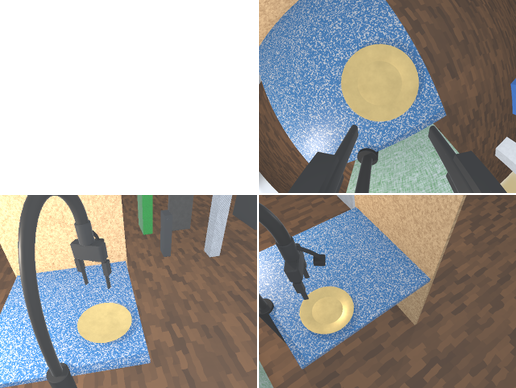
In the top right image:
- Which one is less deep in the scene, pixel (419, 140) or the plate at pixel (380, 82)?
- the plate at pixel (380, 82)
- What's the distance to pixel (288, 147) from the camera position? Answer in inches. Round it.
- 47 inches
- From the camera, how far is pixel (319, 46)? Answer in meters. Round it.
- 0.37 meters
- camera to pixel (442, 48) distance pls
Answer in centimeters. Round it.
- 99 centimeters
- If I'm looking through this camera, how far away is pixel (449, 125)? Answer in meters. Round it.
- 1.16 meters
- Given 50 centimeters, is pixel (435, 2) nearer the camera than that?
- no
